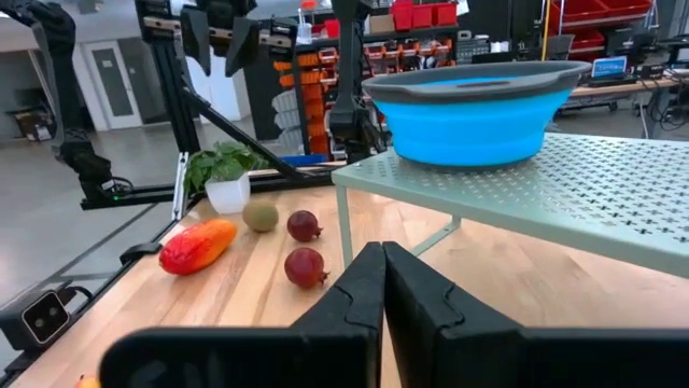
**Question:** Depth reading at the spot at x=44, y=118?
A) 4.68 metres
B) 8.29 metres
C) 2.63 metres
D) 1.49 metres
**Answer:** A) 4.68 metres

**Question:** Between the spot at x=236, y=51 and the spot at x=322, y=144, how much farther out is the latter?
A) 1.11 metres
B) 11.65 metres
C) 5.32 metres
D) 2.43 metres
**Answer:** D) 2.43 metres

**Question:** Which one's nearer, the spot at x=148, y=227 or the spot at x=70, y=213?
A) the spot at x=148, y=227
B) the spot at x=70, y=213
**Answer:** A) the spot at x=148, y=227

